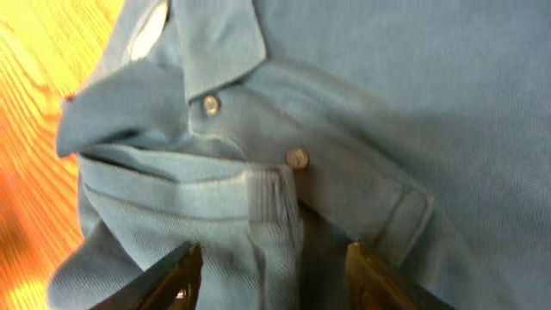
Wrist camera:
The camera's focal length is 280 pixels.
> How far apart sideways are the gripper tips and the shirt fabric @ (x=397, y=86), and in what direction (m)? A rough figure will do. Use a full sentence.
Laterally, the shirt fabric @ (x=397, y=86) lies away from the gripper tips by 0.06 m right.
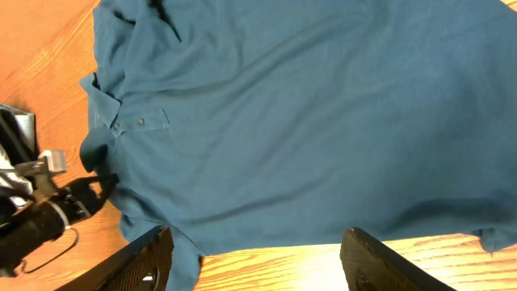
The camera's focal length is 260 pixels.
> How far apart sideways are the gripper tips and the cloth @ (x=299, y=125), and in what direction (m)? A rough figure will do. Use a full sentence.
Laterally, the cloth @ (x=299, y=125) lies away from the gripper tips by 0.06 m right.
